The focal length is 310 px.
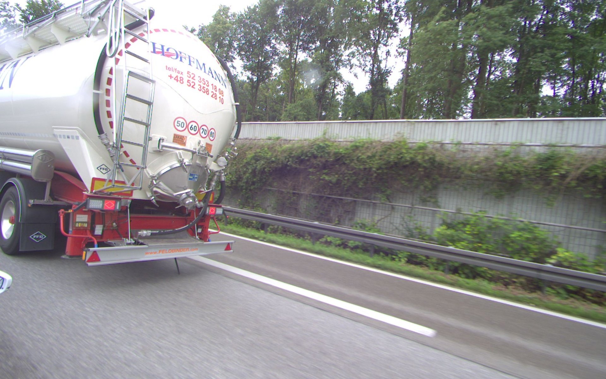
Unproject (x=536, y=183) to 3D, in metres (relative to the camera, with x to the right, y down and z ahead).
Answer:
(6.17, -0.38, 8.29)

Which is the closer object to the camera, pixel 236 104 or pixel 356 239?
pixel 236 104

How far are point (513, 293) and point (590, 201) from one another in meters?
3.47

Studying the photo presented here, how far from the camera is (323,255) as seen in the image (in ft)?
28.4

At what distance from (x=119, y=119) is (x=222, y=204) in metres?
1.50

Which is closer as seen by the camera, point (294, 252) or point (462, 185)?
point (294, 252)

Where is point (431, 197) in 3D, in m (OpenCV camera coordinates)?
(4.04, -0.01, 9.91)

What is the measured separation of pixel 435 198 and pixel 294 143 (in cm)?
544

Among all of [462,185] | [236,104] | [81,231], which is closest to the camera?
[236,104]

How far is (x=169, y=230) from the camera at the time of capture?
4284 millimetres

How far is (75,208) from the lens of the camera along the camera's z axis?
14.2ft

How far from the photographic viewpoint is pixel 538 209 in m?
8.65

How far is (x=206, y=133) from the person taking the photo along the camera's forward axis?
3.90m

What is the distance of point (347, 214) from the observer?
1162 cm

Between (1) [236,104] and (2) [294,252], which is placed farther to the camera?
(2) [294,252]

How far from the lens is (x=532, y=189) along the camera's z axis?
28.5ft

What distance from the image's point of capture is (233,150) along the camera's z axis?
404 cm

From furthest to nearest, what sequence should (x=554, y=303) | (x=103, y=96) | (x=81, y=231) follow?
(x=554, y=303) → (x=81, y=231) → (x=103, y=96)

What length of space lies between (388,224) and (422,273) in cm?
324

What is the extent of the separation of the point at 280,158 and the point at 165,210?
273 inches

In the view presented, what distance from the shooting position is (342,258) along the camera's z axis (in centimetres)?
870

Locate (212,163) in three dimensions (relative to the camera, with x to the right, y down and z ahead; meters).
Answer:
(-1.18, -0.43, 3.99)

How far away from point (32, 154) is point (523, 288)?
34.8 ft
